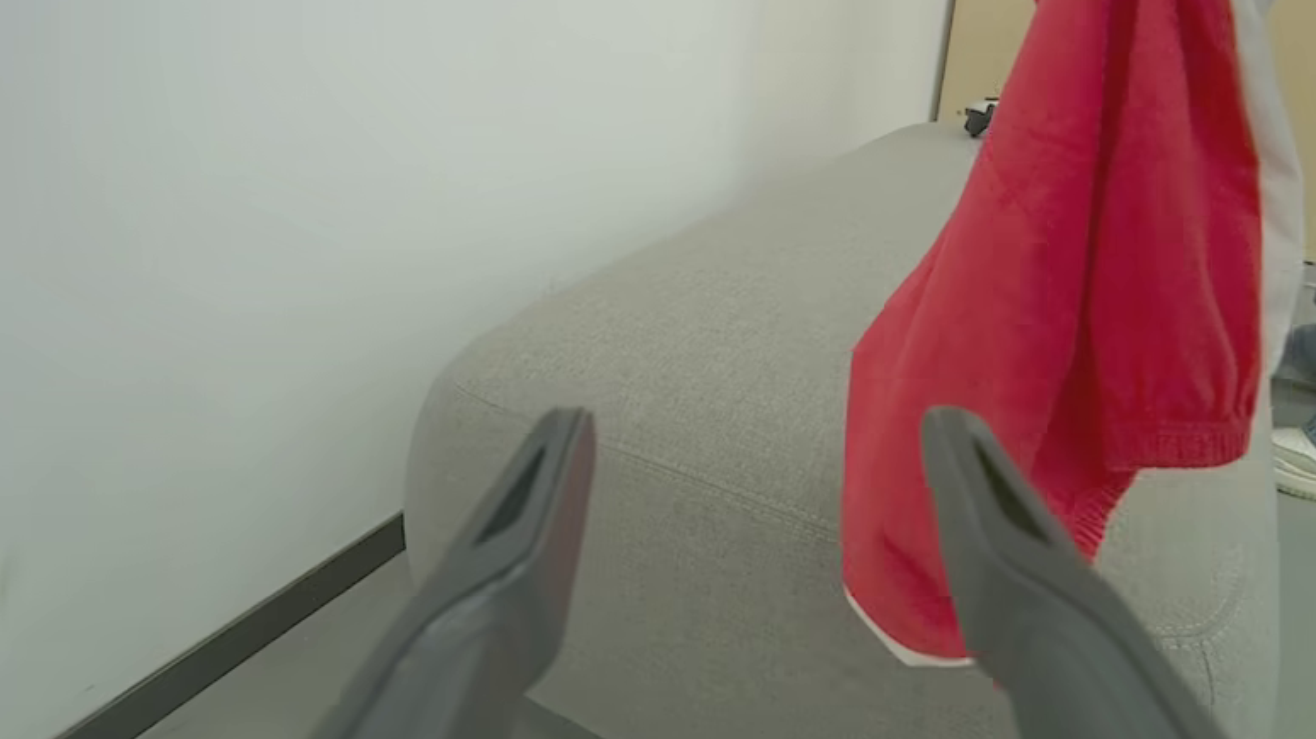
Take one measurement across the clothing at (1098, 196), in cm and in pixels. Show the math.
Real span ≈ 12.1 cm
Edges: (984, 142), (1296, 292)
Span in pixels = √((1296 - 984)² + (292 - 142)²) = 346 px
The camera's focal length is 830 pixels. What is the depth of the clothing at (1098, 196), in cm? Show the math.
Distance from the camera = focal length × real span / span in pixels = 830 × 12.1 / 346 = 29.0 cm
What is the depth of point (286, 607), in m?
0.834
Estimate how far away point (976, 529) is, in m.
0.086
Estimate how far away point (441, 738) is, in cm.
6.5
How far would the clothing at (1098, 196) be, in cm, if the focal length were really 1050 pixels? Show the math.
Distance from the camera = focal length × real span / span in pixels = 1050 × 12.1 / 346 = 36.7 cm
